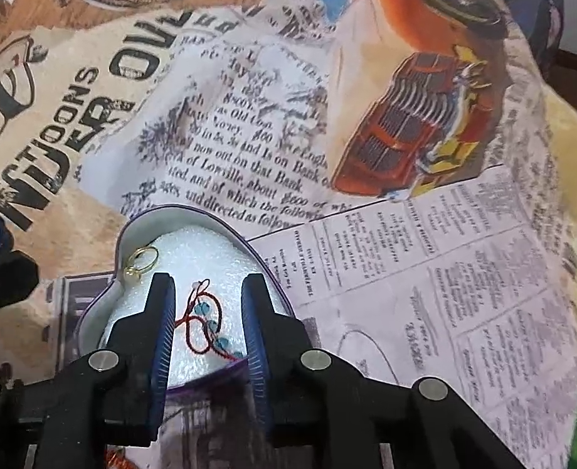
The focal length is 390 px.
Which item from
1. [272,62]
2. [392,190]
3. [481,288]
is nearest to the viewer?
[481,288]

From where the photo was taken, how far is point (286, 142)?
0.239 meters

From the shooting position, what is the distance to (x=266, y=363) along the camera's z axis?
3.29 inches

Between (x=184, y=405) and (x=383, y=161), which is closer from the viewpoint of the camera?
(x=184, y=405)

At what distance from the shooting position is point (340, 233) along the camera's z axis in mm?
219

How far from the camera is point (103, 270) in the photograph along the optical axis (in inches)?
8.12

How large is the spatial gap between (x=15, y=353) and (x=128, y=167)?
0.131m

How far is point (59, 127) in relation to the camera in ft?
0.800

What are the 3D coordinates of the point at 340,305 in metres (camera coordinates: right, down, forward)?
(0.028, 0.037, 0.198)

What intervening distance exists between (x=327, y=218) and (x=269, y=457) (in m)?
0.132

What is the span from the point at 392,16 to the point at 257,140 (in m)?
0.307

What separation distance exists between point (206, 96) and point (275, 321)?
0.625 feet

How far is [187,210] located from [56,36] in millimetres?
325

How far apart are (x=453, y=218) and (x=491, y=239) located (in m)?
0.028

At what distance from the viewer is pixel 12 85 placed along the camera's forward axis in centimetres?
24.8

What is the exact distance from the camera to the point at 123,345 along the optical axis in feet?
0.276

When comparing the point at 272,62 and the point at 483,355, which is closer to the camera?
the point at 483,355

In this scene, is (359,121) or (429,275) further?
(359,121)

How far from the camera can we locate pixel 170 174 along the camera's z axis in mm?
232

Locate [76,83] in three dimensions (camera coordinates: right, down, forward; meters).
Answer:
(-0.162, -0.117, 0.252)

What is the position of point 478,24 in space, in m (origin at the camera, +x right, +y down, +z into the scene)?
(0.262, -0.252, 0.403)

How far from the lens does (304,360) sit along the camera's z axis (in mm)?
82

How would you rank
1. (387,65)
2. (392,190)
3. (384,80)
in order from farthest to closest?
1. (387,65)
2. (384,80)
3. (392,190)
